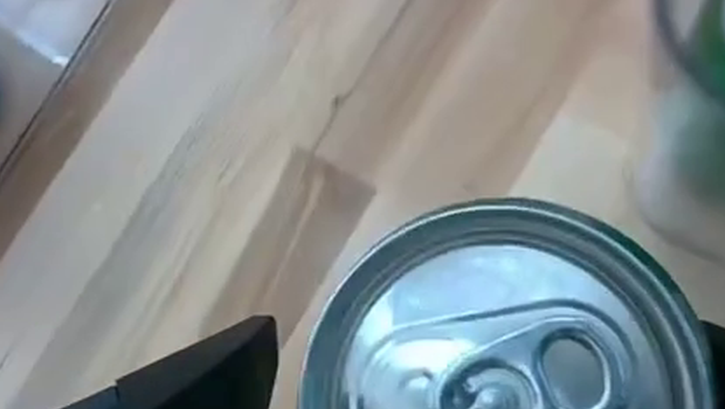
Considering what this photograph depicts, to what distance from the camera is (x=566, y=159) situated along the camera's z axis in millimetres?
201

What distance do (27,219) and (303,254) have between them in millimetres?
129

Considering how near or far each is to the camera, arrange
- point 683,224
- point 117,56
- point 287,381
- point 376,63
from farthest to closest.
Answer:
point 117,56, point 376,63, point 287,381, point 683,224

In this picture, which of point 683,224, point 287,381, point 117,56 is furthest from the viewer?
point 117,56

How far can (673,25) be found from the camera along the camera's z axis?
20.3cm

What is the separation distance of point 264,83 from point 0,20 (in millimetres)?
143

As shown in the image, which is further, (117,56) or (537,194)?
(117,56)

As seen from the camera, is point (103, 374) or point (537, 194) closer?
point (537, 194)

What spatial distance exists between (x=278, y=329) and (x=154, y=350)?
5.2 cm

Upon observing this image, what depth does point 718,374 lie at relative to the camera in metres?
0.083

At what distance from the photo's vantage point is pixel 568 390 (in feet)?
0.270

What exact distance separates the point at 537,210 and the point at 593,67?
5.51 inches

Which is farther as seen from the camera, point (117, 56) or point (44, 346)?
point (117, 56)

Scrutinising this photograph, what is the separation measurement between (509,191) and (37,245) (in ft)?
0.655

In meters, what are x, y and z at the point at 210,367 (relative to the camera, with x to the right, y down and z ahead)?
(-0.022, 0.024, 0.082)

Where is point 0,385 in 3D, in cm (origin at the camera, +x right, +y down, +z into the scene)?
(-14.8, 7.5, 24.3)

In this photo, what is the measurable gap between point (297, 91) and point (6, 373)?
16.7cm

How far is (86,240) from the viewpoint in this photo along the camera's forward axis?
249mm

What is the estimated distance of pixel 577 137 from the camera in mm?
202

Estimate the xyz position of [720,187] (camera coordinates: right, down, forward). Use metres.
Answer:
(0.124, -0.006, 0.184)

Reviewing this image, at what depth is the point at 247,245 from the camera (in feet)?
0.749

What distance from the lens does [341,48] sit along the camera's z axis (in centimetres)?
24.0

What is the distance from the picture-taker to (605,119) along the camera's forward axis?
0.660 feet
